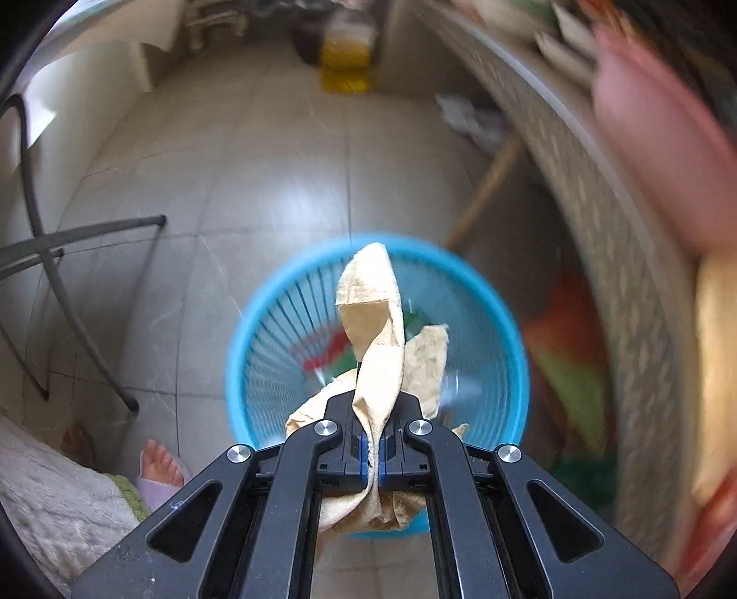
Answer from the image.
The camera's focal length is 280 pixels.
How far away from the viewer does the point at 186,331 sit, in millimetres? approx. 376mm
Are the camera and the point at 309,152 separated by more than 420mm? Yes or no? yes
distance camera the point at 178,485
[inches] approx. 10in
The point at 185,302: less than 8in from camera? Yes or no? no
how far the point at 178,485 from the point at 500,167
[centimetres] approx. 60cm
